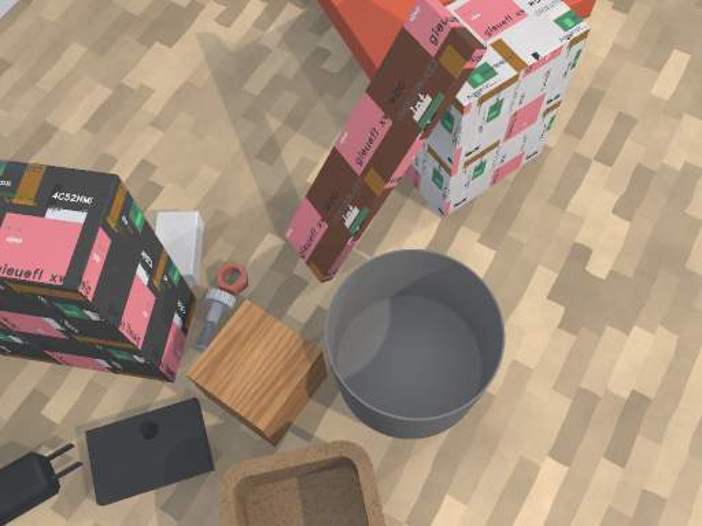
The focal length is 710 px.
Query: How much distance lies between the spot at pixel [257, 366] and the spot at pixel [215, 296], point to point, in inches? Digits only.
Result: 3.0
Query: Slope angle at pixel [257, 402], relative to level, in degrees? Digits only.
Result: 0
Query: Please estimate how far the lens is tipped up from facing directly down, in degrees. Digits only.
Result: 24
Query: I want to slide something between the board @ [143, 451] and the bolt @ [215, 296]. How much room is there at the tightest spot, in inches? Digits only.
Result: 1.2
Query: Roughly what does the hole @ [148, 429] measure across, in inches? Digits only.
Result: 0.5
